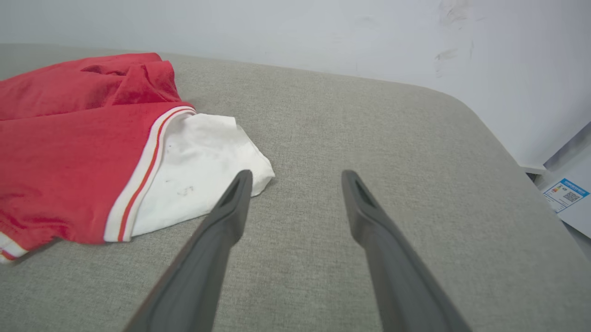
If you stretched a string from the spot at (212,44) straight to the spot at (162,39), how long would it be, in m? Digits only. 0.134
How far does the spot at (300,71) lie from the point of view of this shot, in m? Digits only. 0.416
In this image, is the spot at (176,203) over 0.1 metres away from the camera? Write 1 for yes and 0 for no. 1
How far into the scene is the spot at (212,44), counting from the camera, in m? Digits only. 0.573
How far off is the spot at (82,151) from whoever took this picture, in m? Digits only. 0.192
Give me the depth of the spot at (345,269). I need it in m. Digits only. 0.173
how far away is the spot at (509,235) from the camera in this shot
I need it in m. Digits only. 0.208
depth of the spot at (162,39)
I need it in m. Digits only. 0.574
